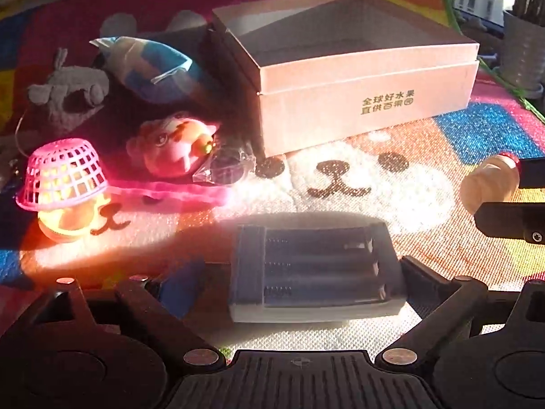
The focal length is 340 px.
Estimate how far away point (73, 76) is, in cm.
21.4
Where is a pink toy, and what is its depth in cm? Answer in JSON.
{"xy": [173, 146], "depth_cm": 19.3}
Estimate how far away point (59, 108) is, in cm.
20.4
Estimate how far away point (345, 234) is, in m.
0.14
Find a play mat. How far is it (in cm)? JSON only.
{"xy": [412, 191], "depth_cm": 20.7}
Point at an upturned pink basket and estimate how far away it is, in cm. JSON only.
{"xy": [62, 173], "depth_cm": 17.4}
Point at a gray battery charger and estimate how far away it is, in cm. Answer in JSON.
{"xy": [315, 270], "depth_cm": 13.2}
